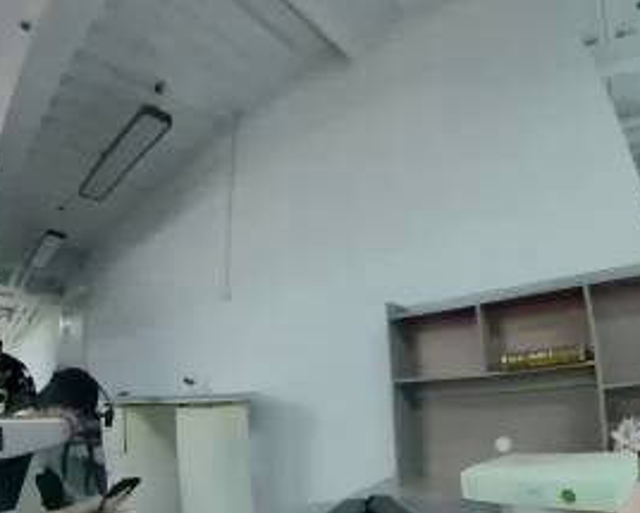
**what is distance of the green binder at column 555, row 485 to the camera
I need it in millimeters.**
465 mm

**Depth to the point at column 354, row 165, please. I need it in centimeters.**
164.9 cm

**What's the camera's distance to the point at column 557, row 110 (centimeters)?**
110.6 cm

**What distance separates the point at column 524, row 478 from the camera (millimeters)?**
516 mm

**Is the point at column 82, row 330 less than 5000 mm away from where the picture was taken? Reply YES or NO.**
YES

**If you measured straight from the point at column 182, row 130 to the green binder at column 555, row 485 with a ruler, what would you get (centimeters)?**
290.3 cm

